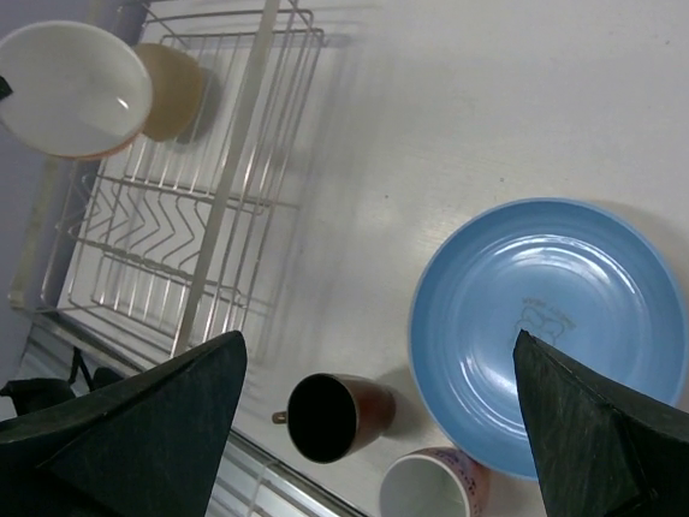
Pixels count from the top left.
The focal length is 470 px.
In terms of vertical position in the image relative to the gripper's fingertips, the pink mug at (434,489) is further down.
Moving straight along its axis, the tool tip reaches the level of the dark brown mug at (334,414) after 91 mm.
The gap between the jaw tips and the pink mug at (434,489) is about 238 mm.
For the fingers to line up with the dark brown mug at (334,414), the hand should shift 46 mm left.
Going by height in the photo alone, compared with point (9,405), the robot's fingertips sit higher.
